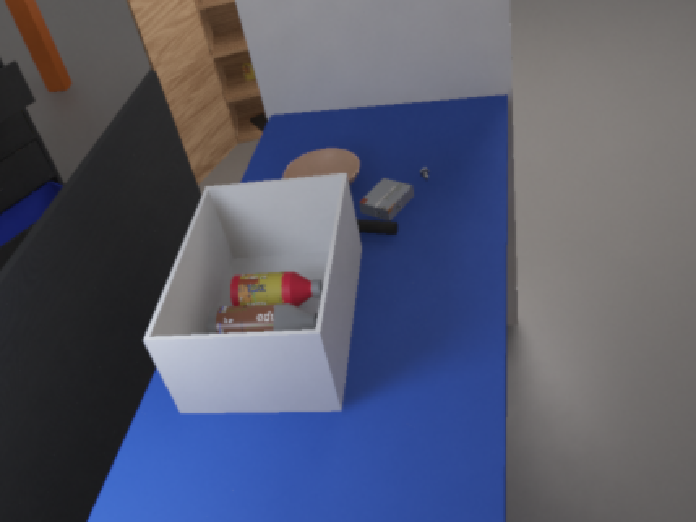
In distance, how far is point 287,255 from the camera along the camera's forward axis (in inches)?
54.72

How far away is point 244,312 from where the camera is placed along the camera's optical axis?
1188 millimetres

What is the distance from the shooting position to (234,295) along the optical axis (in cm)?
124.7

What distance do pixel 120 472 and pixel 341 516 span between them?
0.350 meters

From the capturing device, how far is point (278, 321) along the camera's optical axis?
116.8 cm

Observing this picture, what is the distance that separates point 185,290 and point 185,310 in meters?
0.032

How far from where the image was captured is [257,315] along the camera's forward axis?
117.9 centimetres

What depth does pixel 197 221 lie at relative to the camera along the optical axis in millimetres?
1242

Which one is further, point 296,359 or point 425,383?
point 425,383

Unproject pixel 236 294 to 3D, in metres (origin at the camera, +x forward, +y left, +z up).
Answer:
(1.246, 0.193, -0.058)

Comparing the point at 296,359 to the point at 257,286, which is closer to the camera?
the point at 296,359

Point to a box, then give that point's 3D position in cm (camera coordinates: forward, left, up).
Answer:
[386,200], at (142.9, -7.5, 11.8)

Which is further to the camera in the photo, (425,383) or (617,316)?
(617,316)

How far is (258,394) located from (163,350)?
158 mm

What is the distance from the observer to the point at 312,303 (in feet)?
4.181

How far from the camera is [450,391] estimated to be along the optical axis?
1084mm

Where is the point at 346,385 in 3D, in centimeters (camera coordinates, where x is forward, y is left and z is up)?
(112.6, 0.3, -19.2)

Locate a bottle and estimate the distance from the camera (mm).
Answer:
[260, 318], 1175 mm

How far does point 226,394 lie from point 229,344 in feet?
0.381
